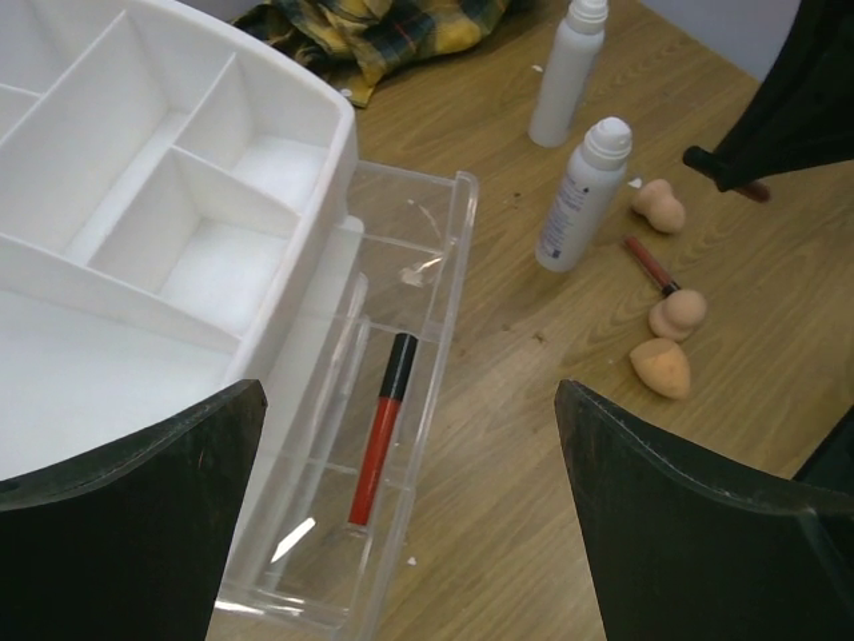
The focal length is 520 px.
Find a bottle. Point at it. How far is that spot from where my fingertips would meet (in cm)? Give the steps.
Where the fingertips would meet: at (408, 393), depth ≈ 14.9 cm
Bottle: at (594, 176), depth ≈ 39.0 cm
Forward = object depth - fingertip depth = 39.0 - 14.9 = 24.1 cm
Right of the fingertips ≈ 12.9 cm
Down from the fingertips ≈ -13.1 cm
Total distance = √(forward² + right² + down²) = √(24.1² + 12.9² + (-13.1)²) = 30.3 cm
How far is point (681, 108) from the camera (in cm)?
61.9
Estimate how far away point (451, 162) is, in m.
0.551
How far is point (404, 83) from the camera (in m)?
0.605
